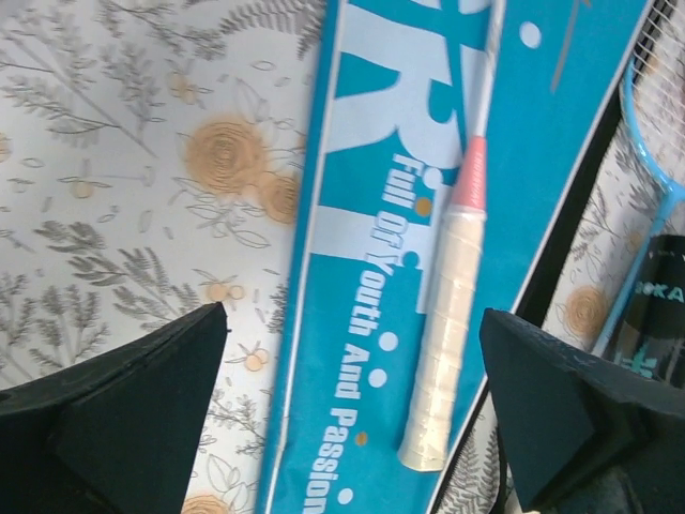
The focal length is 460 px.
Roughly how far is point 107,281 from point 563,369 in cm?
23.9

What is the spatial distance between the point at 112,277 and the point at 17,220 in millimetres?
54

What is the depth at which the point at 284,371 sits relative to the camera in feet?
0.886

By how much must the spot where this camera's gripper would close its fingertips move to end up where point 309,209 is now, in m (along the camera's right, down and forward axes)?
(-0.022, -0.048, 0.118)

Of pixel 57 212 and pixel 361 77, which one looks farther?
pixel 361 77

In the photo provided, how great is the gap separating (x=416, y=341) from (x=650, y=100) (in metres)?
0.261

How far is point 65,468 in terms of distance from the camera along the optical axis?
0.071m

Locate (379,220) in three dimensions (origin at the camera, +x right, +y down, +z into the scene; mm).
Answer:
(23, -22, 279)

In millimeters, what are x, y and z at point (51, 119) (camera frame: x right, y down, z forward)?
(-150, -71, 243)

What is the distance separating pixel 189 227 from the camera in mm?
264

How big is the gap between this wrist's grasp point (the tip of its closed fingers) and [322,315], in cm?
12.4

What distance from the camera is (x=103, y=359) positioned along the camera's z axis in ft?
0.325

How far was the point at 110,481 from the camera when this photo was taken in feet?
0.274

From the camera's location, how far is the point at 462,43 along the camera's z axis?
0.285 metres

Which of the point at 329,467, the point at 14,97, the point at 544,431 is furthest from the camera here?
the point at 329,467

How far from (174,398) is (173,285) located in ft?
0.535

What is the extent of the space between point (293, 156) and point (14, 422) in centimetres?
23.0

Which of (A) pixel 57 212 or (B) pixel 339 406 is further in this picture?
(B) pixel 339 406

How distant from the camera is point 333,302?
0.897 feet

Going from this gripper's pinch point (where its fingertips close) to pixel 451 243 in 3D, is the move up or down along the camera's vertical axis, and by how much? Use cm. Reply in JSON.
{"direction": "up", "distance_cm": 2.8}

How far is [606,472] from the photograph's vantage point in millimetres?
73

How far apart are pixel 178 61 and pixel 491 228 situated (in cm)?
21.3

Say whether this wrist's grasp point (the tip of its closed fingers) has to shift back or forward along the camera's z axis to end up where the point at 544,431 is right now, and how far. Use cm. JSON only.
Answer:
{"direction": "back", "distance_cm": 5.1}

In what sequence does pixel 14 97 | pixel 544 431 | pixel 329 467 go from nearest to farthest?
pixel 544 431 → pixel 14 97 → pixel 329 467

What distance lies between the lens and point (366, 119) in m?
0.273

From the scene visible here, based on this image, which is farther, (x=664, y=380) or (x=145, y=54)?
(x=664, y=380)

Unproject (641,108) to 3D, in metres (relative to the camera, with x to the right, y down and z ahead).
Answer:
(0.228, -0.113, 0.341)
